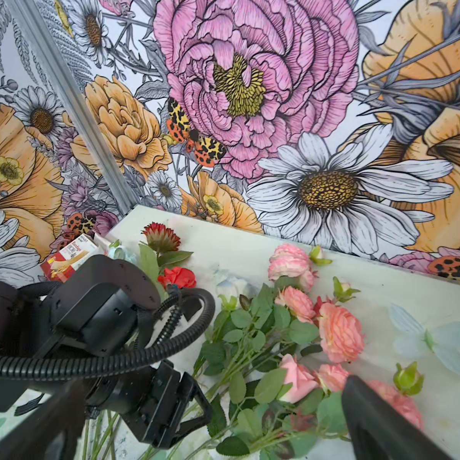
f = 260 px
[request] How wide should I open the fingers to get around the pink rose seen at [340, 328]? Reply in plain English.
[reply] 2.2 inches
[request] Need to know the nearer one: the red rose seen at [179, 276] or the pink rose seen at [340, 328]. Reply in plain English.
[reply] The pink rose is nearer the lens.
